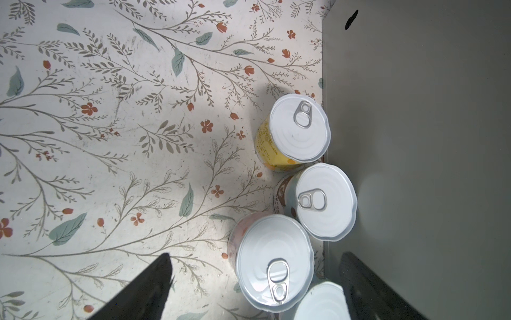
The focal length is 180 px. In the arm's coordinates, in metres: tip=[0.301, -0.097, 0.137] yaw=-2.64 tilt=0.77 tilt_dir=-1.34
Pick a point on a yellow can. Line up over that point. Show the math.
Yellow can: at (291, 142)
Going straight down, the gripper lands at: (227, 236)
Error right in the image ≈ 0.059 m
Error up in the image ≈ 0.092 m
Image right, in the arm's axes = (cos(yaw), sin(yaw)) = (cos(-2.64), sin(-2.64)) = (-0.877, -0.481)
Image up, in the arm's axes = (-sin(yaw), cos(yaw)) = (0.481, -0.877)
Move = error right · image right + error up · image up = 0.059 · (-0.877, -0.481) + 0.092 · (0.481, -0.877) = (-0.007, -0.109) m
Goal = tip + move = (0.301, -0.097) + (-0.007, -0.109) = (0.294, -0.206) m
Distance to move = √((-0.007)² + (-0.109)²) = 0.109 m
Lined up before moving (within 0.02 m)? 0.109 ≥ 0.02, so no
